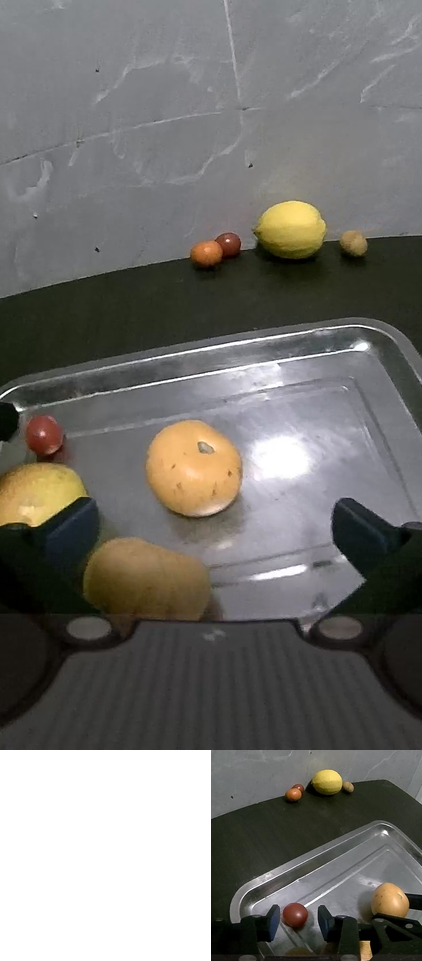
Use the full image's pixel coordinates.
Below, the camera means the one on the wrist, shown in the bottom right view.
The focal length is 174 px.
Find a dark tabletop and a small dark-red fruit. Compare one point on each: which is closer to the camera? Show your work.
Dark tabletop: pixel (227, 852), depth: about 20.8 cm
Small dark-red fruit: pixel (295, 914), depth: about 15.9 cm
Depths: 15.9 < 20.8
Answer: small dark-red fruit
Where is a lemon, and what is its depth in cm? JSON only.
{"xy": [327, 782], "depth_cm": 28.1}
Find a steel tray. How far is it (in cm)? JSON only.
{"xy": [387, 838], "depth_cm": 25.8}
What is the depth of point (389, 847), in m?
0.243
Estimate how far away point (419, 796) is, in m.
0.609
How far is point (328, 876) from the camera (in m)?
0.200
